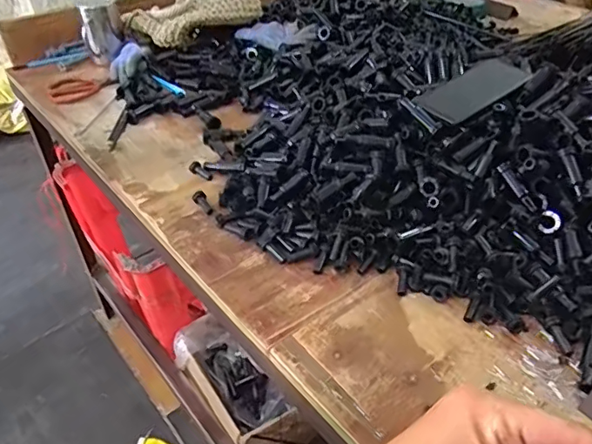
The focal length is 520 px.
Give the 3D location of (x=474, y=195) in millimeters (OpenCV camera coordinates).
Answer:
(211, -31, 617)

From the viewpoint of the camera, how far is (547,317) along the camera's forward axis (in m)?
0.517

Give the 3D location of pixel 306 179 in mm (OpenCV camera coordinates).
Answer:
(14, -54, 672)

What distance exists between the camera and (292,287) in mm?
579

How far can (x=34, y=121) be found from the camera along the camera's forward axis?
1127mm

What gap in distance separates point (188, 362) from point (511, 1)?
1114mm

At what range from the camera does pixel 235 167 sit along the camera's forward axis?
0.728 metres

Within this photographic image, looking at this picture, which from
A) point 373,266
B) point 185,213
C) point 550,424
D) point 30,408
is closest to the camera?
point 550,424

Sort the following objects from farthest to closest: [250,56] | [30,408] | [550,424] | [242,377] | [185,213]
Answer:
[30,408] > [242,377] > [250,56] > [185,213] > [550,424]

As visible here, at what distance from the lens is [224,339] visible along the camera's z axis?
1191mm

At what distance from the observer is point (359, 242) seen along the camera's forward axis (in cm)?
60.1

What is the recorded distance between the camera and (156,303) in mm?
1037

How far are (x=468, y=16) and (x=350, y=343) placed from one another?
86.5 cm

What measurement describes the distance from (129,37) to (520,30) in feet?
2.636

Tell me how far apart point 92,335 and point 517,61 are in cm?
121.9

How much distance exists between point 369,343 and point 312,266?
11.7cm

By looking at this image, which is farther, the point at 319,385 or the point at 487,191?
the point at 487,191

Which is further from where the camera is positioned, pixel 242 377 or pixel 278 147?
pixel 242 377

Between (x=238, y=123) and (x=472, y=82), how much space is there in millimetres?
357

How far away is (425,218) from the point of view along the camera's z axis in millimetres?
626

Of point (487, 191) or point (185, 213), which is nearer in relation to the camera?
point (487, 191)

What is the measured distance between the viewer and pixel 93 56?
1.036m

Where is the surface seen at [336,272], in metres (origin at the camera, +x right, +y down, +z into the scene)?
(0.046, 0.058, 0.590)
